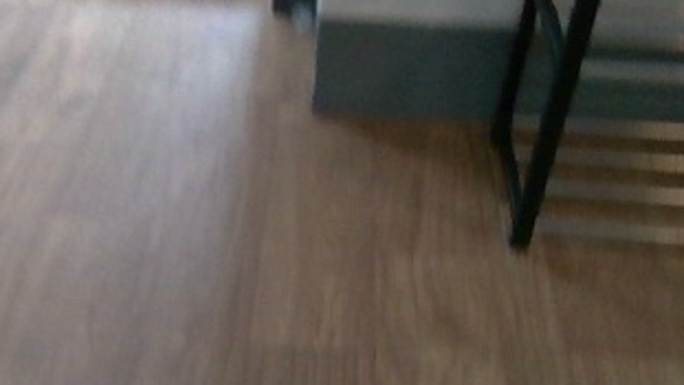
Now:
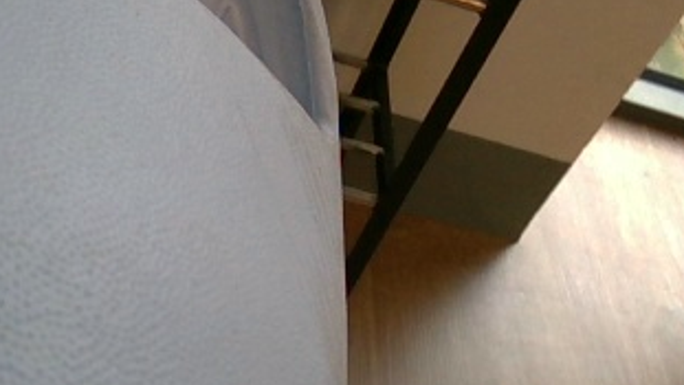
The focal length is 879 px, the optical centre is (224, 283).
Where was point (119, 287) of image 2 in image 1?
out of view
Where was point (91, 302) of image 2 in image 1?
out of view
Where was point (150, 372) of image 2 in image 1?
out of view
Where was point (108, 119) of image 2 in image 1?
out of view
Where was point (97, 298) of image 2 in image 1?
out of view
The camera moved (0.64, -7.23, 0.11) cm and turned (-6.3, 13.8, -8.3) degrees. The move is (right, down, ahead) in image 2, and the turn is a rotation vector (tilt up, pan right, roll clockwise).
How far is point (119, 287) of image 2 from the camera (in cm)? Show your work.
Same point in image 1: out of view, so can't triangulate
Estimated depth ≈ 6.4 cm
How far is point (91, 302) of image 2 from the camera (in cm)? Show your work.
Same point in image 1: out of view, so can't triangulate
Estimated depth ≈ 6.3 cm
